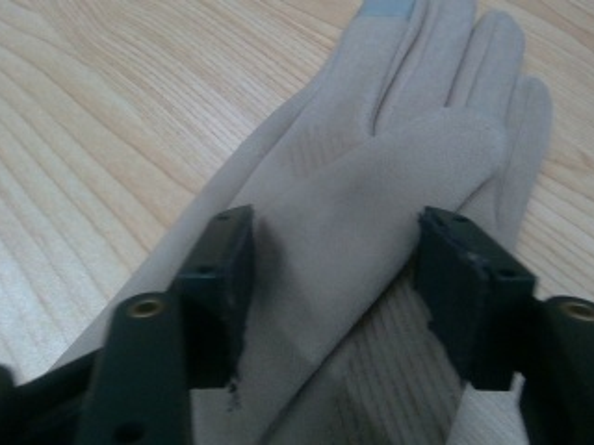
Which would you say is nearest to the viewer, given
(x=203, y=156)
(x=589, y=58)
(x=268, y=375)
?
(x=268, y=375)

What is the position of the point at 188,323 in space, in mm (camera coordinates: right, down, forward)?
(-19, 17, 69)

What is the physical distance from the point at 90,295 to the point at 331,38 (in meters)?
0.123

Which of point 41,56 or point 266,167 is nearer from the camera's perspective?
point 266,167

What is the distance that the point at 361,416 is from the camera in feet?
0.277

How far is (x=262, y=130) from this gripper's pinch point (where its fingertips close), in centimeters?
4.0

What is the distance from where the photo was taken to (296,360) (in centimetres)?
8.6

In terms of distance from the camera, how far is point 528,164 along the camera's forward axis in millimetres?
117

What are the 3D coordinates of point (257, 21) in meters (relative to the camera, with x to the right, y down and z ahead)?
(-0.016, -0.079, 0.158)

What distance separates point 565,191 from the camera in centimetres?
12.5

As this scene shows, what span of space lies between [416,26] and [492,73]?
1.18 inches

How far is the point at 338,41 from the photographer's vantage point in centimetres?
14.7

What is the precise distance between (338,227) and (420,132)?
37 mm

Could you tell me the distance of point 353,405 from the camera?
85mm

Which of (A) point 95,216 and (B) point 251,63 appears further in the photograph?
(B) point 251,63

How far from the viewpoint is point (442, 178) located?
0.338ft

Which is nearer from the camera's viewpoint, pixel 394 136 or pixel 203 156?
pixel 394 136

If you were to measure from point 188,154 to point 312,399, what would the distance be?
83mm

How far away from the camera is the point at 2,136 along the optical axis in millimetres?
132

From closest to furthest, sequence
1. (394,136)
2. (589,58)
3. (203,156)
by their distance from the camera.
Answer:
(394,136)
(203,156)
(589,58)

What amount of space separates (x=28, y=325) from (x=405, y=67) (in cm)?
13.2

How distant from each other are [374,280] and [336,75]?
0.069 metres

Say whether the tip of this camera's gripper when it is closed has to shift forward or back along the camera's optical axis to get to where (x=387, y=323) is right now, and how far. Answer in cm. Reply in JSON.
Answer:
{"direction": "back", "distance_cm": 2.1}

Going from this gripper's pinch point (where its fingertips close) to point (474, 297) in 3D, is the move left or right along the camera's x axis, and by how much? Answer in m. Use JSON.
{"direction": "right", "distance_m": 0.022}

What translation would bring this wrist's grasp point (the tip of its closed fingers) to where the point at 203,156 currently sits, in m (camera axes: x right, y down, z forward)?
(-0.039, -0.028, 0.017)

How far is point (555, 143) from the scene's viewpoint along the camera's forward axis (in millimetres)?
130

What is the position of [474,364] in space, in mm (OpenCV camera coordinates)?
(31, 25, 70)
